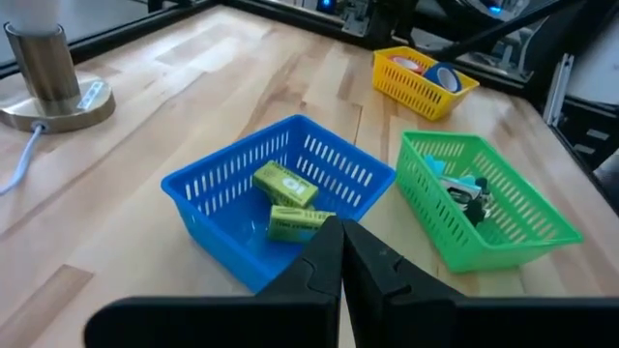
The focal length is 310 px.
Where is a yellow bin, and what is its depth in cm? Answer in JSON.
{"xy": [430, 101], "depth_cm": 48.4}
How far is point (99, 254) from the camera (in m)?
0.200
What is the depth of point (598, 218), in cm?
38.4
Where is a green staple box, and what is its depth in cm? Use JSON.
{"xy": [291, 191], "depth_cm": 27.0}
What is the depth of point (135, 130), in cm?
30.8
